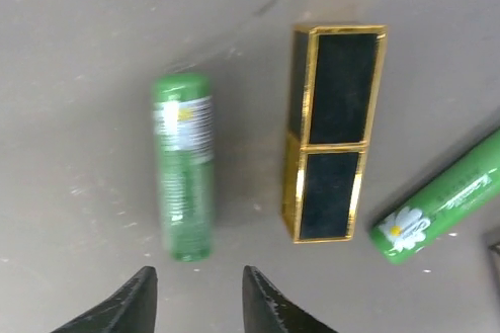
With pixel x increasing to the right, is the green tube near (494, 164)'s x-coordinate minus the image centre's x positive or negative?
Positive.
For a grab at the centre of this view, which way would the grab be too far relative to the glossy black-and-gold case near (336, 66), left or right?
Left.
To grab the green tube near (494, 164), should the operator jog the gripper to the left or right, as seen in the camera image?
Right.
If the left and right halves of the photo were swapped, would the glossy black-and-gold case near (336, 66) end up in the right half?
No.
